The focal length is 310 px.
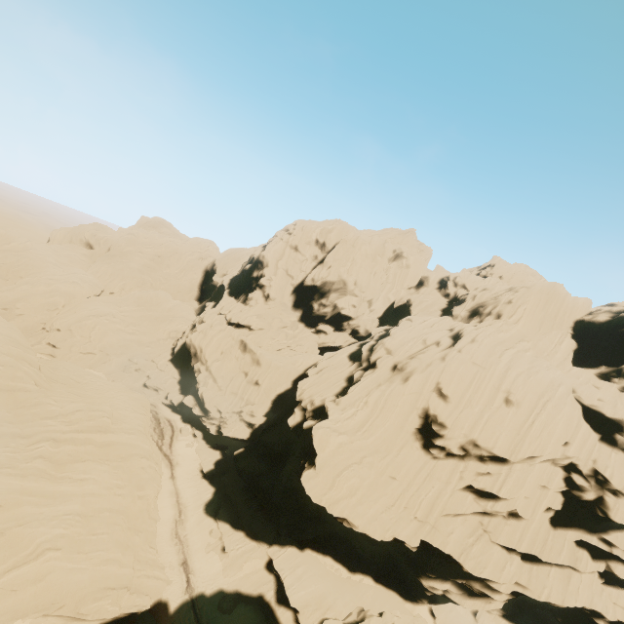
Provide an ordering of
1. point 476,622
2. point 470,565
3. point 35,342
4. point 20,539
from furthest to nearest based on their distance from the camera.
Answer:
point 35,342 → point 476,622 → point 470,565 → point 20,539

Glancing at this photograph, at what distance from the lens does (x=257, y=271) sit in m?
51.0

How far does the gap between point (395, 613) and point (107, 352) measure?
52.9 metres

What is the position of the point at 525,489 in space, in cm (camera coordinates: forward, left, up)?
(2909, -1987, -1659)

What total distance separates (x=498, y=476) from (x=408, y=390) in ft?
35.1

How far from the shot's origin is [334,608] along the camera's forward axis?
3334cm

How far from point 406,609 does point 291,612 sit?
44.5ft

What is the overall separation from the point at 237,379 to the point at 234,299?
49.9ft

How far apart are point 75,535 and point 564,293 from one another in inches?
2251

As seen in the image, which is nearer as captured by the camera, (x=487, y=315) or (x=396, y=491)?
(x=396, y=491)

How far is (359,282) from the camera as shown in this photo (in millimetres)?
50500

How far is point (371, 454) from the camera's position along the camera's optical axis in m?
30.5

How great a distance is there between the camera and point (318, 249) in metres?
49.7

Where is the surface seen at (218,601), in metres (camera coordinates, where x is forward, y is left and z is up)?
(33.00, 9.85, -30.58)

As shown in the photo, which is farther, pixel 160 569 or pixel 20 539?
pixel 160 569

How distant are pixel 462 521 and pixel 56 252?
8218 centimetres

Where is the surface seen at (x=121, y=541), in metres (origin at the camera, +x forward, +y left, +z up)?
(26.17, 15.99, -19.26)

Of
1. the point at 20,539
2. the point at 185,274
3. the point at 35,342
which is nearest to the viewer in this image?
the point at 20,539

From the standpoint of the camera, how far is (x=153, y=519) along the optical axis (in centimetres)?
3112

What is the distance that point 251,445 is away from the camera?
4441 centimetres

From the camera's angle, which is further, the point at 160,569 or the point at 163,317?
the point at 163,317

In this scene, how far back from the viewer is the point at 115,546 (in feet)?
83.3

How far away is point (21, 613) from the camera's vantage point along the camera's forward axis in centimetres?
2020
